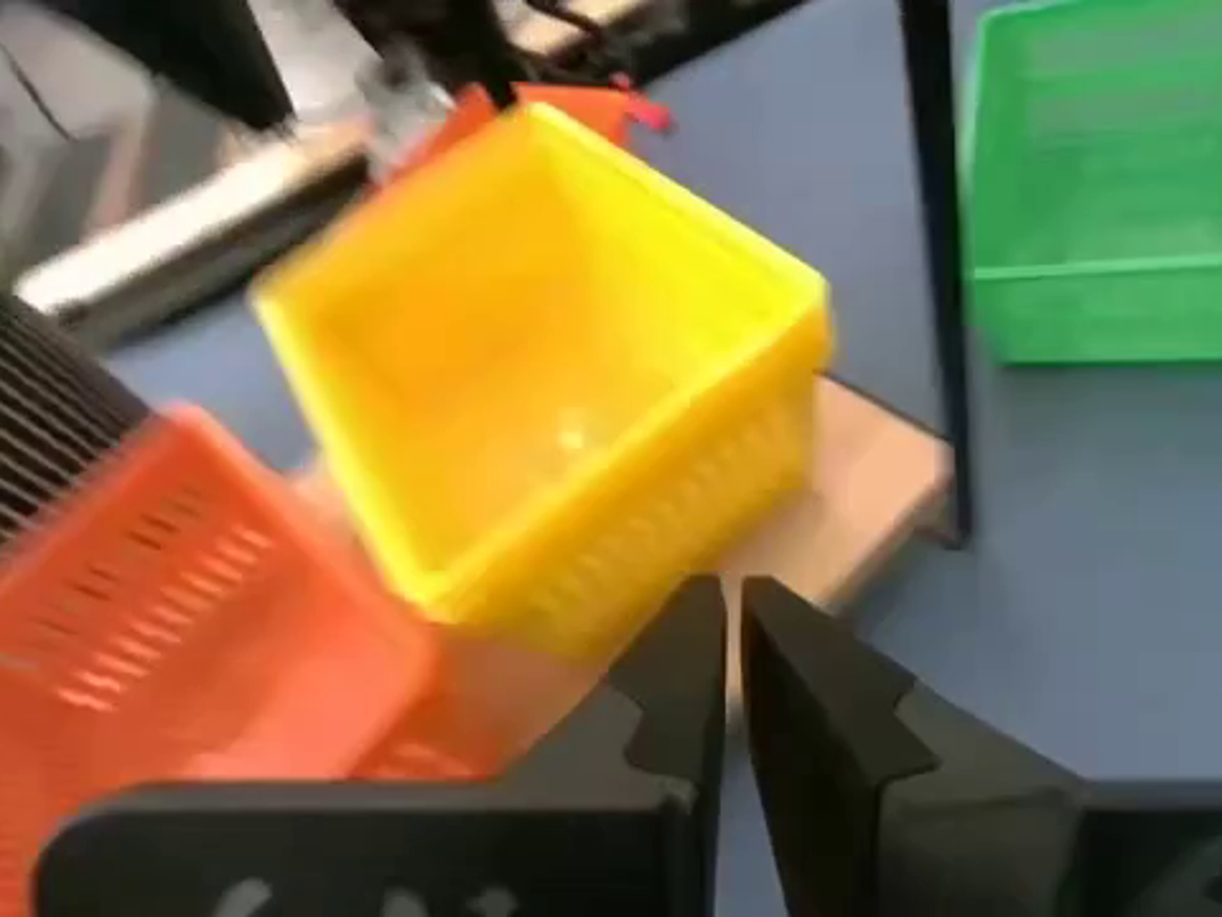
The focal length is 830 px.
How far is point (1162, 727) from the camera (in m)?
0.211
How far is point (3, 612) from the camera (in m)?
0.239
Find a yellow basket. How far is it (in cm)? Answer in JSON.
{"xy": [551, 340], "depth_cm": 30.1}
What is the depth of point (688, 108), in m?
0.460
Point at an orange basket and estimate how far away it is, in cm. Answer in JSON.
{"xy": [176, 645], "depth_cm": 27.2}
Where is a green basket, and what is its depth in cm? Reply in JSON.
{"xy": [1185, 194], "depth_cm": 30.9}
